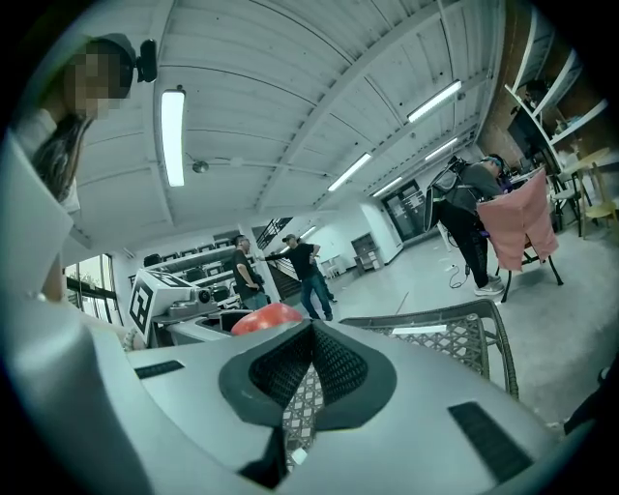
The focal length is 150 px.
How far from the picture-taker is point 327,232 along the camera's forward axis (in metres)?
5.378

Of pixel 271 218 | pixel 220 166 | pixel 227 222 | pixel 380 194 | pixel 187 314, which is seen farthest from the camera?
pixel 380 194

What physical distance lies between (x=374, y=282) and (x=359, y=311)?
143.9 cm

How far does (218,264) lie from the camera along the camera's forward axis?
7.494 feet

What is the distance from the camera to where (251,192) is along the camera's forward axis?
2918 mm

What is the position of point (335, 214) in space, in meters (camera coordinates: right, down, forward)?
(0.832, -1.227, 5.103)

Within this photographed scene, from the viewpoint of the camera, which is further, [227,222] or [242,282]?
[227,222]

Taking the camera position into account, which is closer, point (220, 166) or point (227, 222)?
point (220, 166)

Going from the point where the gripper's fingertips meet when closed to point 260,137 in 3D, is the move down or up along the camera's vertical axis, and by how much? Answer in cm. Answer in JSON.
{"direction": "up", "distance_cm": 170.0}

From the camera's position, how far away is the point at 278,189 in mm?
3226

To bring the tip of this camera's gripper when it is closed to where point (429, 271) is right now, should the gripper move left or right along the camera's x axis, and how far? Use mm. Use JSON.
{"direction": "right", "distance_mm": 2243}

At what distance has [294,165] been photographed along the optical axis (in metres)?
2.673

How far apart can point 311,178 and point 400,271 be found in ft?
10.392

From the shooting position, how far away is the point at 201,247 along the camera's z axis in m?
2.256

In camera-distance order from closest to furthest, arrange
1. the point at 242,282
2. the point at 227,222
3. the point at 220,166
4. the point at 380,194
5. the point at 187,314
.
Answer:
the point at 187,314
the point at 242,282
the point at 220,166
the point at 227,222
the point at 380,194

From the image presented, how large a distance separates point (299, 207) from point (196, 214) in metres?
2.810

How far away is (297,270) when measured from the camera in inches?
101.66

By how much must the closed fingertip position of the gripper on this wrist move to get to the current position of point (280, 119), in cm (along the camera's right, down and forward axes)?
(-42.6, -186.3, 152.1)

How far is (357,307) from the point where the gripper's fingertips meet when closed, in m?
2.728

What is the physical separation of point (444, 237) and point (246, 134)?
439.0cm

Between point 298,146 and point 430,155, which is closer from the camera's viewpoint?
point 298,146

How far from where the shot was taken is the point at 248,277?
66.03 inches

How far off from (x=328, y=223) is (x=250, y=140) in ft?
12.845

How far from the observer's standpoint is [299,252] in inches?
100.06

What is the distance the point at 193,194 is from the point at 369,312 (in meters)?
3.657

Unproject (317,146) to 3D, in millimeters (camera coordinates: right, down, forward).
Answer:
(109, -1910, 2404)

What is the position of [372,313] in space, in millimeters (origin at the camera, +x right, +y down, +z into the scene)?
(923, 992, 2010)
